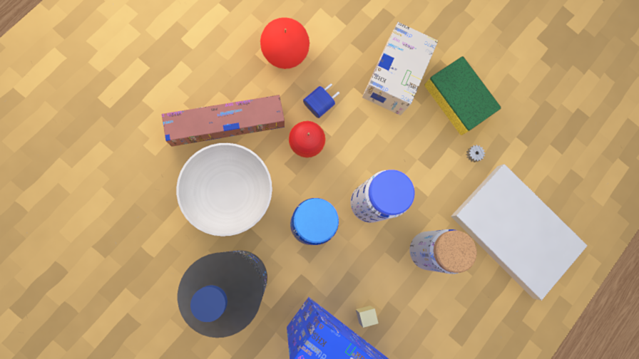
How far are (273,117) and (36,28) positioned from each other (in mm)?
426

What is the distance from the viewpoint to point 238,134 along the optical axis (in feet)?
2.339

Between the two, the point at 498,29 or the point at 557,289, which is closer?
the point at 557,289

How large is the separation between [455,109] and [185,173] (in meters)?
0.453

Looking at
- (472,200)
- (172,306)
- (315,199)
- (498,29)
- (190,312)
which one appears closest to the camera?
(190,312)

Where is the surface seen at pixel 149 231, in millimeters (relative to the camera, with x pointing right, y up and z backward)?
(-269, -82, -682)

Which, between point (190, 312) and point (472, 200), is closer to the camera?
point (190, 312)

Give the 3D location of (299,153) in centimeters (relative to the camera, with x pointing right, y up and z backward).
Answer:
(-3.1, 4.2, -68.7)

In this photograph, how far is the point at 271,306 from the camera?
682 mm

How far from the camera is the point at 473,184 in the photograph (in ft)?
2.443

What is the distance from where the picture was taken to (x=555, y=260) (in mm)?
711

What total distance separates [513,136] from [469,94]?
119mm

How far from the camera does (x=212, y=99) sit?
725mm

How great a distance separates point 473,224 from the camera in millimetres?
707

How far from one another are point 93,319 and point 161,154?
0.272 metres

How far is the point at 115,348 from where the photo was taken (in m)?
0.652

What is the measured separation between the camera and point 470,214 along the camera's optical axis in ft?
2.328
